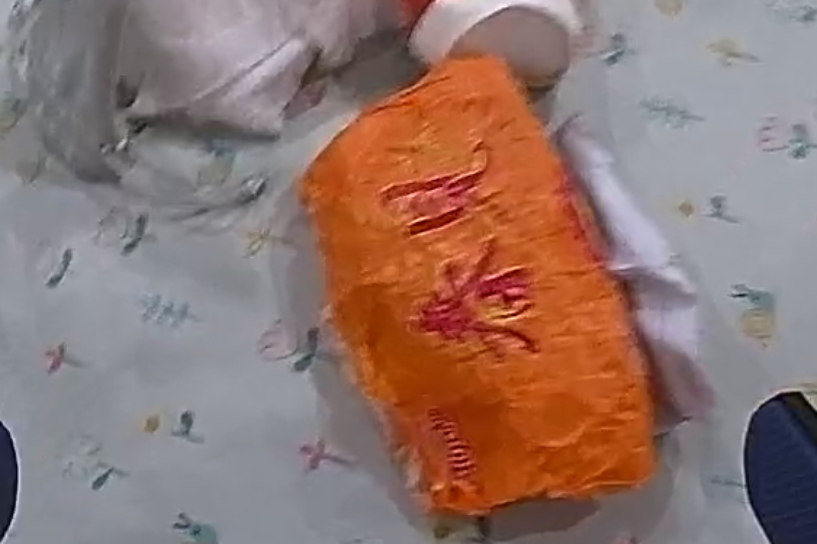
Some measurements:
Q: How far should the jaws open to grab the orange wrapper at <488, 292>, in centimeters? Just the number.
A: 8.3
